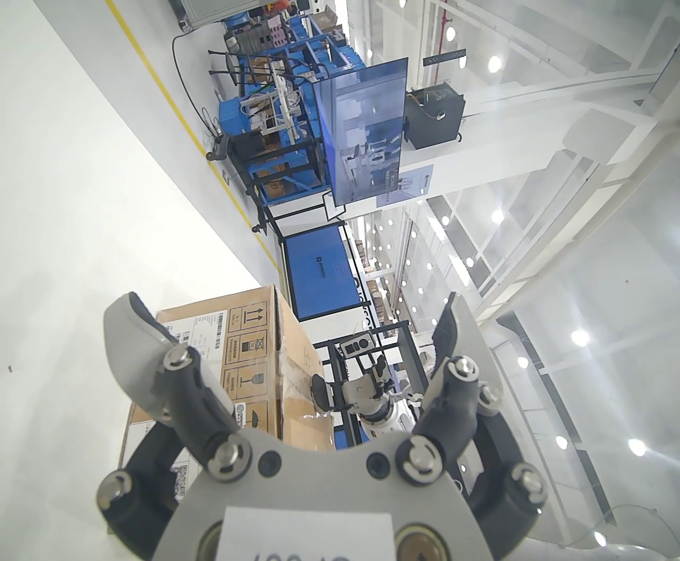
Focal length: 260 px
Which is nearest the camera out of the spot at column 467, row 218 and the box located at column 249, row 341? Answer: The box located at column 249, row 341.
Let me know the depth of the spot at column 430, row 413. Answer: 0.07 meters.
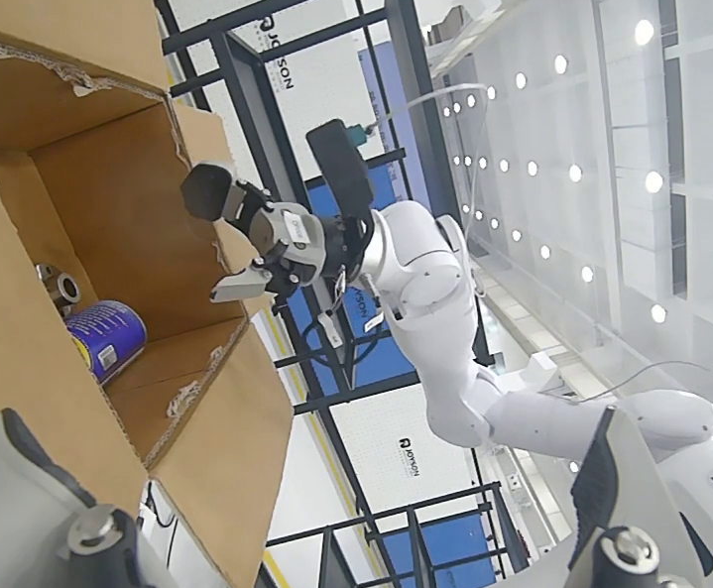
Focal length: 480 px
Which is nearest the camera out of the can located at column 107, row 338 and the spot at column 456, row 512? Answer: The can located at column 107, row 338.
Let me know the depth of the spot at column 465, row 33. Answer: 6.34 meters.
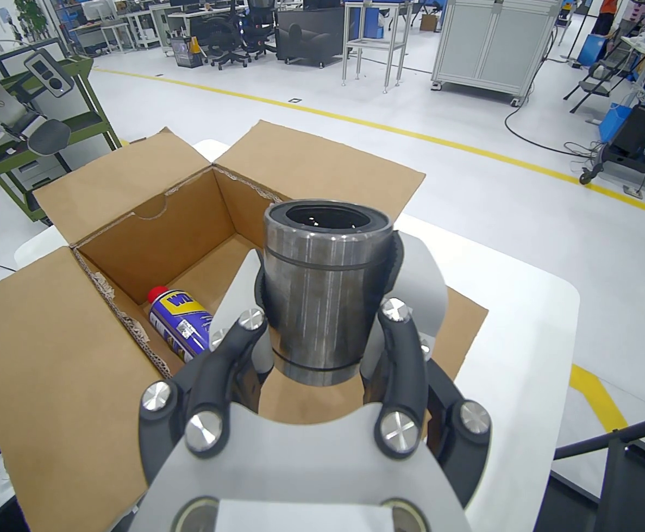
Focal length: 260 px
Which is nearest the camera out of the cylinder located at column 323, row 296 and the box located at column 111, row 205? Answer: The cylinder.
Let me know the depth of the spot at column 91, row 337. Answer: 0.22 meters.
